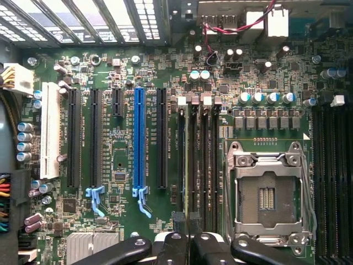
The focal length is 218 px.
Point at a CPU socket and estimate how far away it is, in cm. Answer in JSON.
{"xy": [267, 194], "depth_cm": 19.8}
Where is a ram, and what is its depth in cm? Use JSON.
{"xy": [186, 165], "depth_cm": 19.8}
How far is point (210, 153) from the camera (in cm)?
20.2
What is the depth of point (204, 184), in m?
0.201
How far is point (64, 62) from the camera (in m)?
0.210
